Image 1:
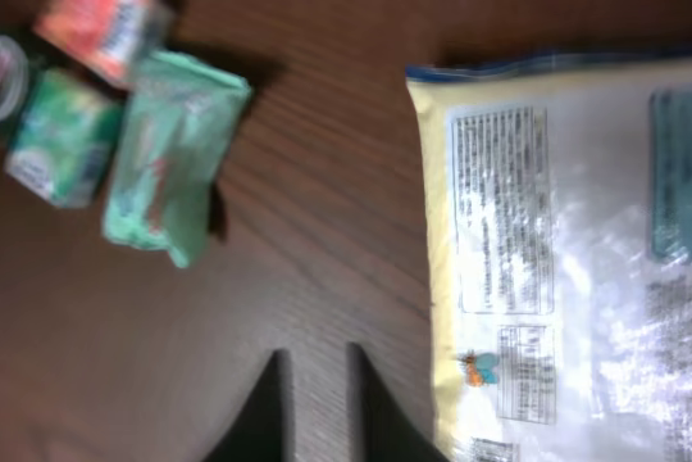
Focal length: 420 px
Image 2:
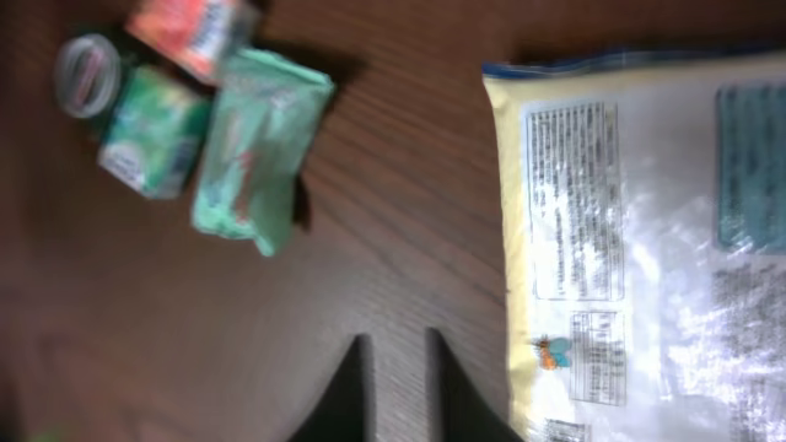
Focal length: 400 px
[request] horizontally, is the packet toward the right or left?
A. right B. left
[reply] B
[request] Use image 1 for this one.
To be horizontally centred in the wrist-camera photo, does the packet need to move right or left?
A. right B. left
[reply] A
